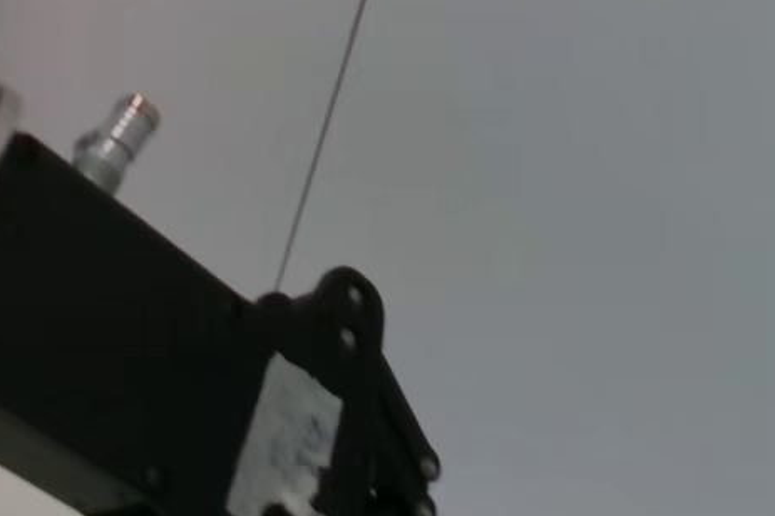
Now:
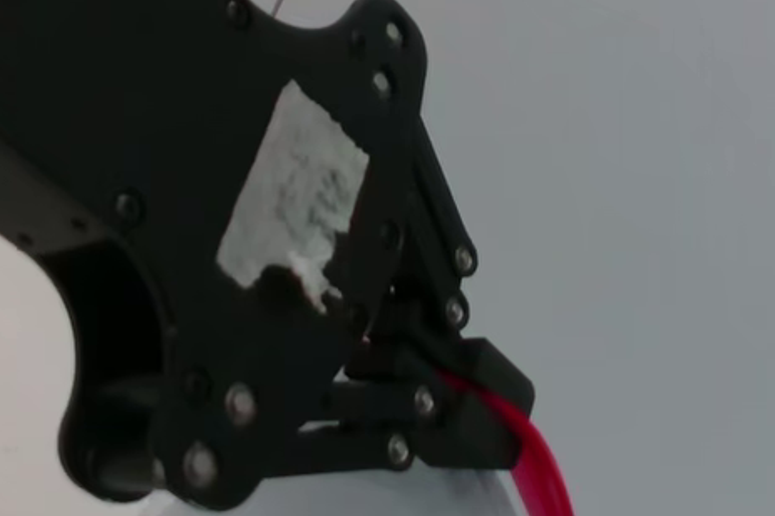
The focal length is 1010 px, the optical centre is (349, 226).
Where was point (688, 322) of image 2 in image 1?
[768, 331]
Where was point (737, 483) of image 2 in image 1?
out of view
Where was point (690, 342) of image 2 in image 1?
[773, 350]
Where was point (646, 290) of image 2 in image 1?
[723, 306]
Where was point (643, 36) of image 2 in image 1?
[678, 68]
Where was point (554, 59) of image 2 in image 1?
[599, 102]
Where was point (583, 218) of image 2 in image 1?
[651, 246]
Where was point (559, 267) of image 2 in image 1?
[637, 295]
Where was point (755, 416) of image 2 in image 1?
out of view
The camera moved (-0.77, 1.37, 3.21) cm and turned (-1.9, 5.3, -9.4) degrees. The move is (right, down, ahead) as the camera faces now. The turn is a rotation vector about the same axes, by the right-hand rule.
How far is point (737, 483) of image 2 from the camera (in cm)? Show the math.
Same point in image 1: out of view, so can't triangulate
Depth ≈ 34.3 cm
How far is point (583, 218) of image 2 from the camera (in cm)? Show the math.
Same point in image 1: (651, 246)
Lens distortion: small
Corrected for the turn = (651, 246) rotated by (1.9, -5.3, 9.4) degrees = (547, 253)
Shift in x = 547 - 583 = -36 px
Pixels from centre = 547 - 349 = 198 px
Depth = (focal length * move right - pixels from centre * move ahead) / shift = (1010 * (-0.77) - 198 * 3.21) / (-36) = (-777.7 - 635.58) / (-36) = -1413.28 / (-36) = 39.3 cm
